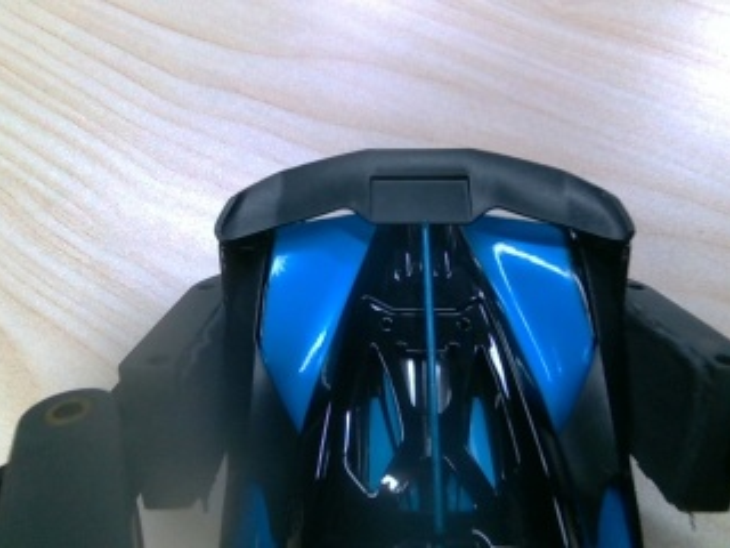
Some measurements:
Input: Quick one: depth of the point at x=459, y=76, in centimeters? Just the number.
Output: 13.8
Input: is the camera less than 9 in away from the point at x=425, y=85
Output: Yes
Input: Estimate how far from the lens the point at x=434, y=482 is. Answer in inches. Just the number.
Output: 2.8
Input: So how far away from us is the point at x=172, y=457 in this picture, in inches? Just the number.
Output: 2.6
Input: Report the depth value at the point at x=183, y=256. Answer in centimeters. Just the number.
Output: 12.2
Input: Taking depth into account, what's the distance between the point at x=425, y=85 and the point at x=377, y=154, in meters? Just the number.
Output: 0.070
